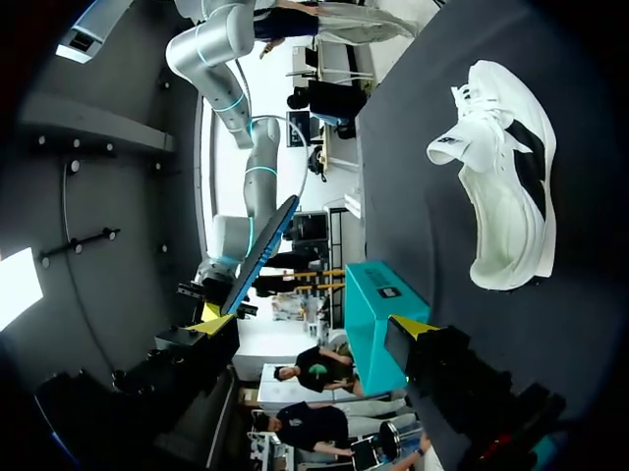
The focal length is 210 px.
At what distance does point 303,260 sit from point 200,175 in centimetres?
196.8

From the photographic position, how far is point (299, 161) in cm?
302.5

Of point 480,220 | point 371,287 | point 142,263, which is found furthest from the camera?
point 142,263

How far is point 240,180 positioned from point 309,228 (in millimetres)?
1368

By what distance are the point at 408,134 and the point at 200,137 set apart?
306.5 cm

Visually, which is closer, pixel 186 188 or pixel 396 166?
pixel 396 166

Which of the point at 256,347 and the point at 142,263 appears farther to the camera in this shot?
the point at 256,347

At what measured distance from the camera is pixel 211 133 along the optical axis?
8.827 ft

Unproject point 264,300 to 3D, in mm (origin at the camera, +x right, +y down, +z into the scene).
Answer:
(-861, 1081, 3542)

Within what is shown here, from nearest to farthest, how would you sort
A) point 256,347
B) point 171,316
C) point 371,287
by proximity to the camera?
point 371,287 < point 171,316 < point 256,347

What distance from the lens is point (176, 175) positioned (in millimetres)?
2593

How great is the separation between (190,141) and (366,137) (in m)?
2.92

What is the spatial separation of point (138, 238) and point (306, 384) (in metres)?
2.91

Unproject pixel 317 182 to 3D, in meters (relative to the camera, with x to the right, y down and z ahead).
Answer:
(0.076, -0.899, 3.106)

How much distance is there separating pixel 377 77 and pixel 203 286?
9.776ft

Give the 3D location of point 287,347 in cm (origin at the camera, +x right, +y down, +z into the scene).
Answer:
(-45.3, 190.9, 332.0)

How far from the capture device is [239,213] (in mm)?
3172

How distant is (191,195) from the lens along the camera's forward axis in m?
2.70

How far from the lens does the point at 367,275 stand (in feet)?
2.11

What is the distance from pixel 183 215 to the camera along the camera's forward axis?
8.996 feet

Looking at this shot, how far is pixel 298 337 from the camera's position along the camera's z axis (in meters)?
3.60

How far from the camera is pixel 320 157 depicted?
2666 mm

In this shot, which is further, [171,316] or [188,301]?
[188,301]
